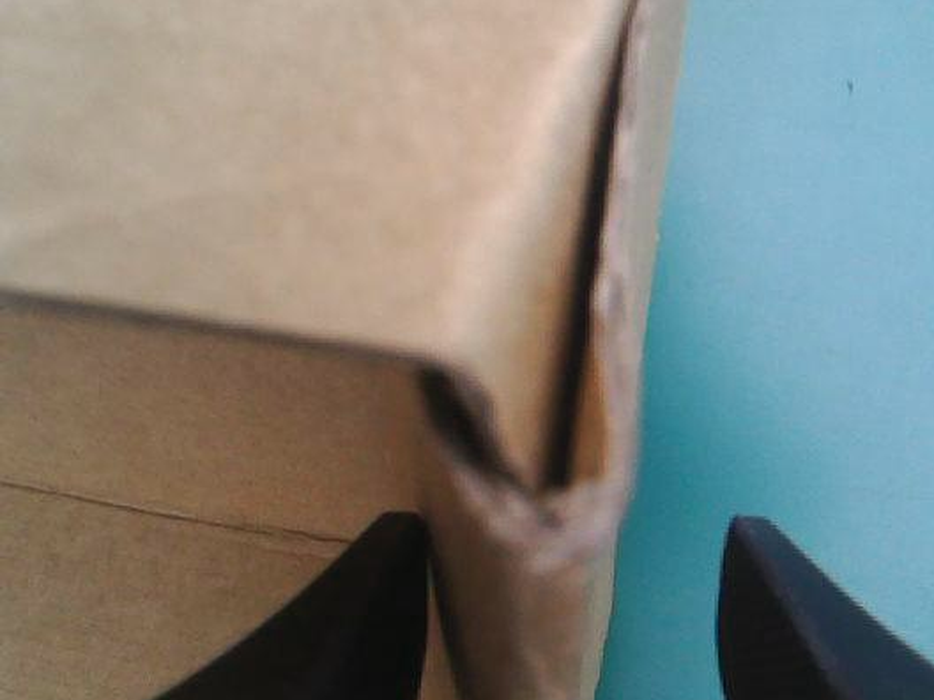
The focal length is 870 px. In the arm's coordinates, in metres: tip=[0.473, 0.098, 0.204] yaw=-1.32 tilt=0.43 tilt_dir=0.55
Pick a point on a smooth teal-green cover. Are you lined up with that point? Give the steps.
Smooth teal-green cover: at (890, 352)
Going straight down, the gripper lands at: (622, 486)
Offset right in the image ≈ 0.070 m
Offset up in the image ≈ 0.038 m
Image right, in the arm's axes = (cos(yaw), sin(yaw)) = (cos(-1.32), sin(-1.32)) = (0.248, -0.969)
Image up, in the arm's axes = (-sin(yaw), cos(yaw)) = (0.969, 0.248)
Move = offset right × image right + offset up × image up = 0.070 × (0.248, -0.969) + 0.038 × (0.969, 0.248) = (0.054, -0.058) m
New position = tip + move = (0.473, 0.098) + (0.054, -0.058) = (0.527, 0.040) m
Distance to move = √(0.054² + (-0.058)²) = 0.079 m
Lined up (within 0.02 m)? 0.079 ≥ 0.02, so no
